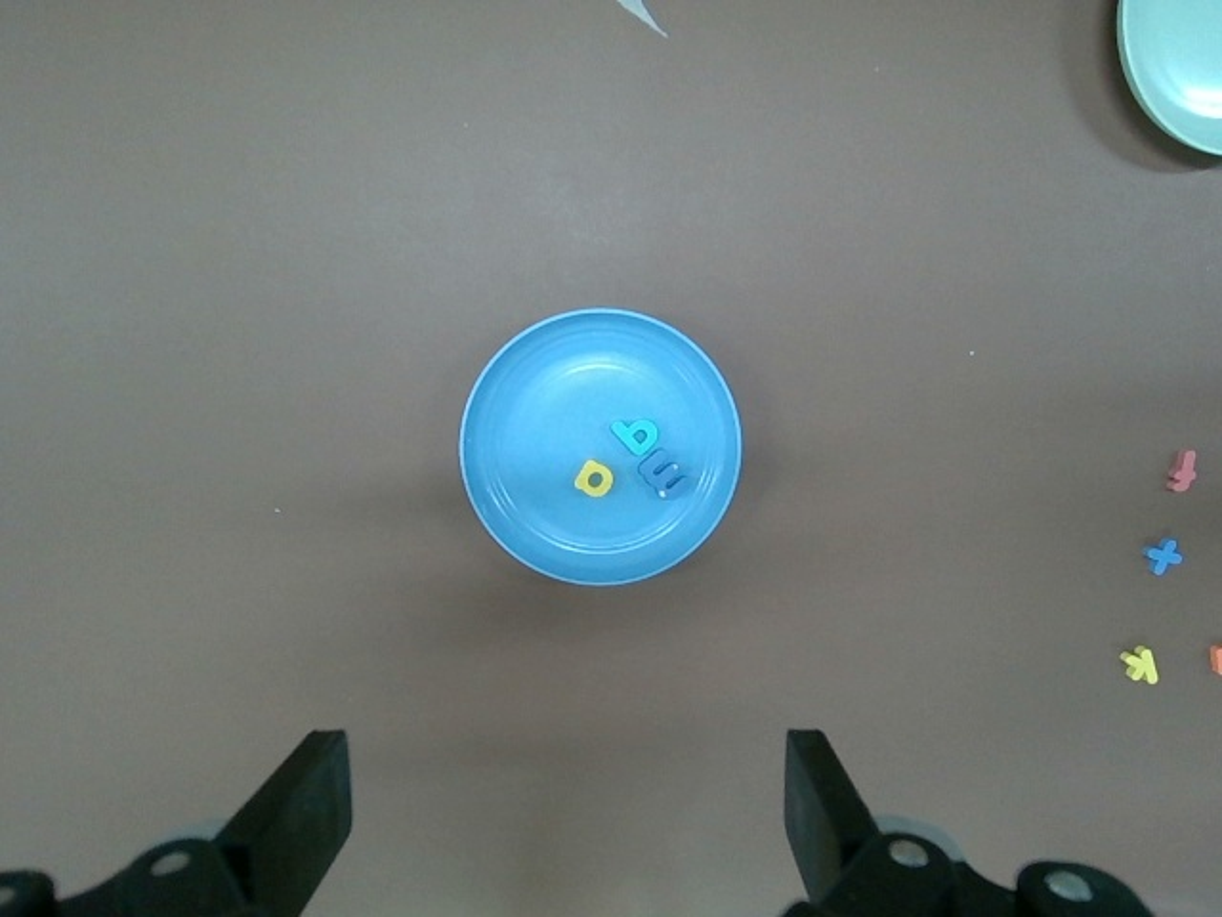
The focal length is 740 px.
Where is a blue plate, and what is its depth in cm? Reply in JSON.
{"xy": [600, 440], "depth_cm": 54.1}
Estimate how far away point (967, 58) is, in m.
0.51
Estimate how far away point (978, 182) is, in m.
0.53
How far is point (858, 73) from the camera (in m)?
0.51
